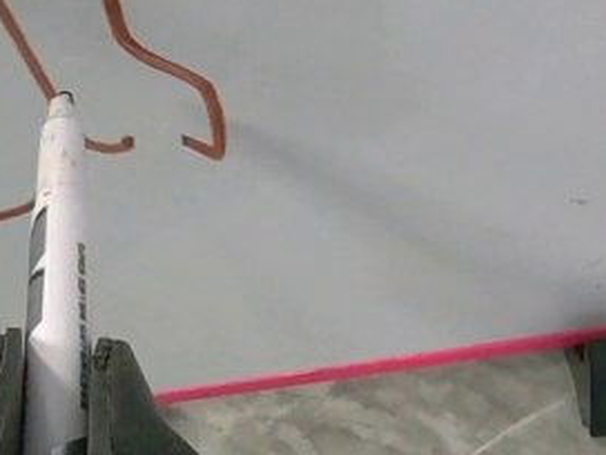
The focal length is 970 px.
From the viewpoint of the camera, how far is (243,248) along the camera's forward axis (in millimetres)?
250

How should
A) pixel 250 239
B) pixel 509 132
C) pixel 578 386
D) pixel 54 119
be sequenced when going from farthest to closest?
1. pixel 578 386
2. pixel 250 239
3. pixel 509 132
4. pixel 54 119

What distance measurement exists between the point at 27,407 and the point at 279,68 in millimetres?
107

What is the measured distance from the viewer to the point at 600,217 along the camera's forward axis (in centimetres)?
25.0

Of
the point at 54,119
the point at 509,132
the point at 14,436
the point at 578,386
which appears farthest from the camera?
the point at 578,386

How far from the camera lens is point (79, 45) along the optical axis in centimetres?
19.8

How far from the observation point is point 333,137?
0.223 meters

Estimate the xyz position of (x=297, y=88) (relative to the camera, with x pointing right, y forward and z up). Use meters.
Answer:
(-0.002, 0.212, 0.030)

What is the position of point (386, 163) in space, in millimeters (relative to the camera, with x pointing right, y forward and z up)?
(18, 231, 15)

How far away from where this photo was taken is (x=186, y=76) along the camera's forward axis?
20.6 cm

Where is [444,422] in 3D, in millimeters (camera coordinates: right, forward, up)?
(41, 310, -60)

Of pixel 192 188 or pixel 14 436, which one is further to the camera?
pixel 192 188

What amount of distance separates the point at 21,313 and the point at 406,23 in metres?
0.135

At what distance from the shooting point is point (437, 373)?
0.313 metres

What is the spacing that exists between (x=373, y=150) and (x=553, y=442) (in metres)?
0.125

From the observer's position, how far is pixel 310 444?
31.5 cm

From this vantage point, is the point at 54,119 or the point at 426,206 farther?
the point at 426,206

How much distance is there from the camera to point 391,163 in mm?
231

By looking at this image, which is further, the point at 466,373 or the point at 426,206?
the point at 466,373

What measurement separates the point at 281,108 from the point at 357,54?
0.021 metres

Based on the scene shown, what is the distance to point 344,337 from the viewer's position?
0.930 feet

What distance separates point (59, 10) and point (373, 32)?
0.063 meters

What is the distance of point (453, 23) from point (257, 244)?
0.253 ft
